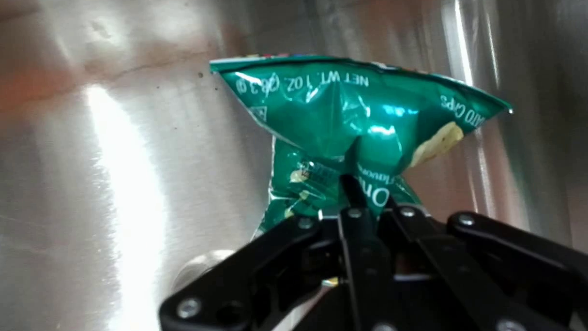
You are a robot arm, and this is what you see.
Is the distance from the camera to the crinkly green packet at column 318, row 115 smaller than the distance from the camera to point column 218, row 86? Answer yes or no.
Yes

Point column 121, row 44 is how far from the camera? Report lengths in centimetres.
Maybe 18.8 cm.

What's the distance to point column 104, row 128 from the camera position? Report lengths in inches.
Roughly 7.7 in from the viewpoint.

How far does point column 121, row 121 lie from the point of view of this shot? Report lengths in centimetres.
It's roughly 19.6 cm from the lens.

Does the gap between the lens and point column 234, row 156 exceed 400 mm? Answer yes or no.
No

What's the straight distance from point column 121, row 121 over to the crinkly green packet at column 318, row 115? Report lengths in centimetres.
12.0 cm or so.

